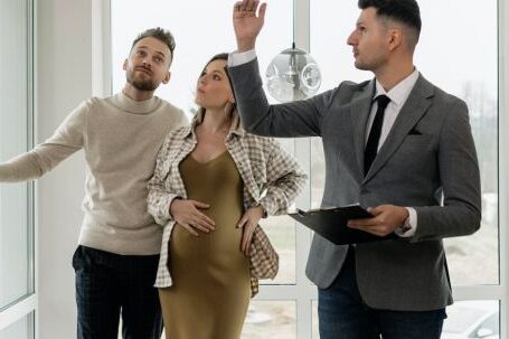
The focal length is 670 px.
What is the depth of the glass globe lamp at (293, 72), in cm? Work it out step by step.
Opposite edges: (293, 42), (293, 101)
Real size: about 19.3 cm
Size in the image = 101 - 42 = 59 px
Distance = focal length * real size / size in the image = 670 * 19.3 / 59 = 219.2 cm
